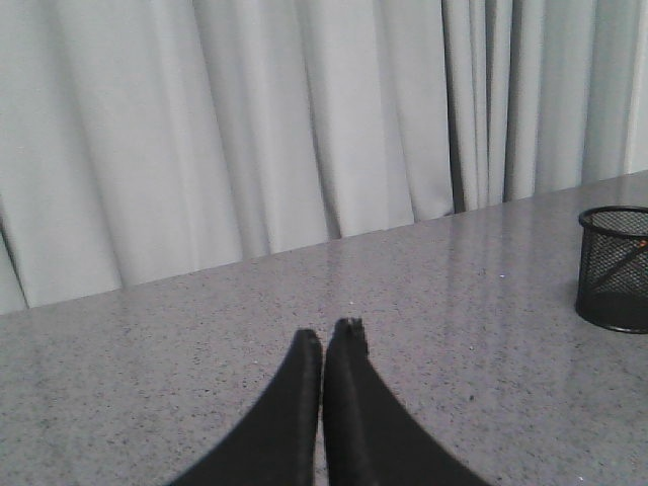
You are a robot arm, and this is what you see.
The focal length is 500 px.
Input: Can you tell how far the surface at (299, 349) is from the camera? Tell me briefly.
Output: Estimated at 10.0 cm.
Input: How much distance separates the camera from the surface at (439, 393)? Tell me briefly.
Output: Roughly 39.3 cm from the viewpoint.
Input: I need to know which is nearer the camera, the surface at (384, 84) or the surface at (79, 372). Answer in a sentence.
Output: It looks like the surface at (79, 372) is nearer.
Input: Is the gap between the camera and the surface at (123, 65) smaller than 29 cm? (yes/no)
Output: no
Input: How far is the surface at (79, 372) to the surface at (184, 253)? Answer in a sentence.
Output: It comes to 22.4 cm.
Input: Report the depth value at the surface at (306, 61). Answer in a sentence.
Output: It's roughly 69.0 cm from the lens.
